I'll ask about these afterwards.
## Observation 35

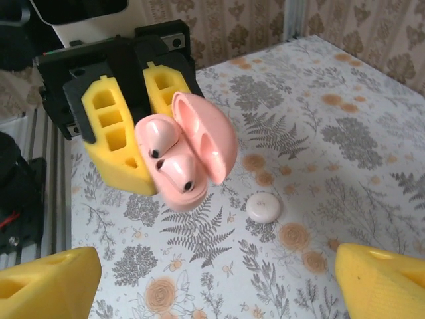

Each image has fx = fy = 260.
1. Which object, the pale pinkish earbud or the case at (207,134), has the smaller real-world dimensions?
The pale pinkish earbud.
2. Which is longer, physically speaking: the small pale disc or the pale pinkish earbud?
The small pale disc.
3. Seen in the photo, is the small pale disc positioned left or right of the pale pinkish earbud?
Right.
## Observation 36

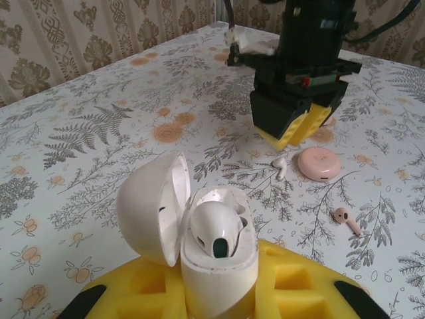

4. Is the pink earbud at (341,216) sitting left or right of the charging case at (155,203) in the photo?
Right.
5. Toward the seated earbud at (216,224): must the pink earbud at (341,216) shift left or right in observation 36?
Left.
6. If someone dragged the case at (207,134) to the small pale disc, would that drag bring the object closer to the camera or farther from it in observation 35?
Farther.
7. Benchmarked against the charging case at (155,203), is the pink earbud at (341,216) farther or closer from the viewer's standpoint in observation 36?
Farther.
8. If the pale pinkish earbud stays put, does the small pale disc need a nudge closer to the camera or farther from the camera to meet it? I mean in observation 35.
Closer.
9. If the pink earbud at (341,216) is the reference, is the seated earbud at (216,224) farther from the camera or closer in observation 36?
Closer.
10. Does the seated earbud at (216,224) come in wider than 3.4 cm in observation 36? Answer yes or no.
No.
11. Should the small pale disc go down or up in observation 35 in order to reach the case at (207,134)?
Up.
